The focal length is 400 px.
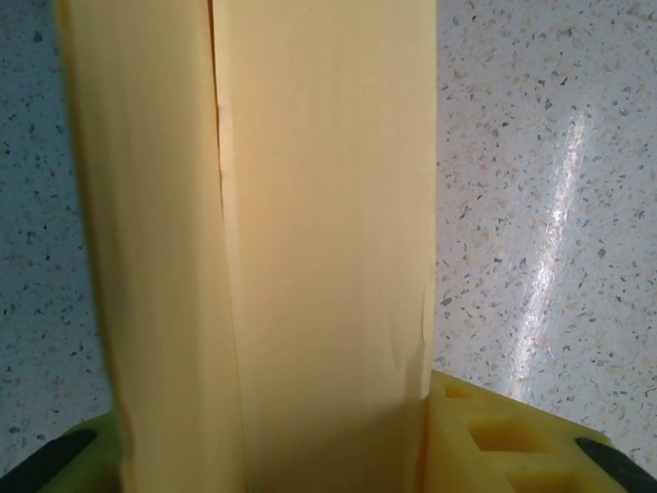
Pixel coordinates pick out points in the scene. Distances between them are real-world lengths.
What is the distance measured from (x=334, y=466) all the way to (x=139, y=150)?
6.2 centimetres

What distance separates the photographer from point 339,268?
0.068m

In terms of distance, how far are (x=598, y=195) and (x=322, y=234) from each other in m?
0.166

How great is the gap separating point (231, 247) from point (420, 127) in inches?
1.47

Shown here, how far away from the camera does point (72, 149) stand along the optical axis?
0.169 meters

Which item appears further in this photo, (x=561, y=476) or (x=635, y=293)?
(x=635, y=293)

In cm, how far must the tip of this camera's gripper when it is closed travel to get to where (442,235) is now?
10.5

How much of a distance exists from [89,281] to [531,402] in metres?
0.206

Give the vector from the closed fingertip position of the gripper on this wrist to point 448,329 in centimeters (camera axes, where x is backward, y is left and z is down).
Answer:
(-8.7, -5.3, 0.3)

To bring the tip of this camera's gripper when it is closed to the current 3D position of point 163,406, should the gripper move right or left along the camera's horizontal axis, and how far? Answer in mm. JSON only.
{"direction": "left", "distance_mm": 24}

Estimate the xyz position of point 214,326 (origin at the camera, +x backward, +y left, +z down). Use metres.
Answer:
(-0.063, 0.018, 0.013)

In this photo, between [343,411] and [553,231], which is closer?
[343,411]

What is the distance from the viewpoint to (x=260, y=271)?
6.7 cm

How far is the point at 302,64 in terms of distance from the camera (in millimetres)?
64

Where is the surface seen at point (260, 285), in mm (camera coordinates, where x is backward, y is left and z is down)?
(-67, 11, 7)

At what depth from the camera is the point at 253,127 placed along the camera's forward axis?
0.064 metres

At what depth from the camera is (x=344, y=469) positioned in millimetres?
72

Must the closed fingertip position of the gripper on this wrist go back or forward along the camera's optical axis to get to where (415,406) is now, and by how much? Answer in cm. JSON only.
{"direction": "back", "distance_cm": 2.1}

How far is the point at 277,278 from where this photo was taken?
0.220 feet

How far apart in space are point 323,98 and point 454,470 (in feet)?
0.193

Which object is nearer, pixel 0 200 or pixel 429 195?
pixel 429 195

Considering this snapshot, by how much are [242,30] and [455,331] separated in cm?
15.5

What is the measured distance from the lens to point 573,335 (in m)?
0.182

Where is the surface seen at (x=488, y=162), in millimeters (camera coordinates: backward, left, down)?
(-175, -70, -37)

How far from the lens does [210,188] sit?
0.063 meters
